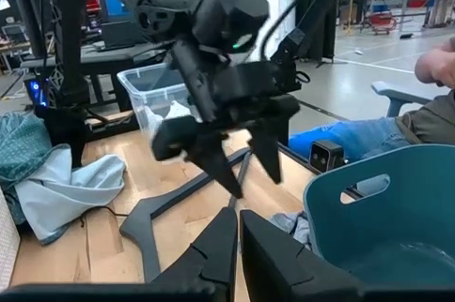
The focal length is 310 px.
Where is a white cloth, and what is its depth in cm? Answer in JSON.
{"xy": [59, 192], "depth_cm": 44.7}
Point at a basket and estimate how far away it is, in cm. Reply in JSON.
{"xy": [416, 235], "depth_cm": 35.2}
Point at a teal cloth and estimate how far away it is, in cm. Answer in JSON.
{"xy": [13, 132], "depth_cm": 52.3}
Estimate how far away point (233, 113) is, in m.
0.344
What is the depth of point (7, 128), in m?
0.544
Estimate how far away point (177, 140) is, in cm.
31.3
